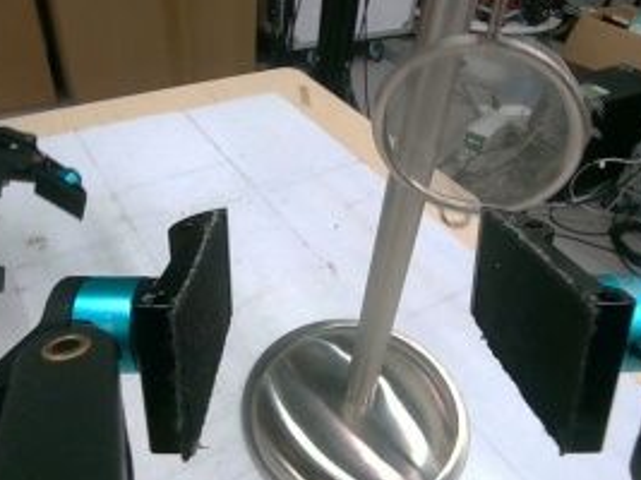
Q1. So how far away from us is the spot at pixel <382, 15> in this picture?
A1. 241.5cm

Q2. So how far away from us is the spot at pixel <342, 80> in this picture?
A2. 148.2cm

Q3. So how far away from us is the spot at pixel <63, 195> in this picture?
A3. 35.7cm

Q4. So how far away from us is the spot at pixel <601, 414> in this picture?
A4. 7.4cm

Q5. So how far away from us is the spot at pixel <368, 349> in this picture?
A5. 30.3cm

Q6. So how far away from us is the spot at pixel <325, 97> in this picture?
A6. 73.6cm

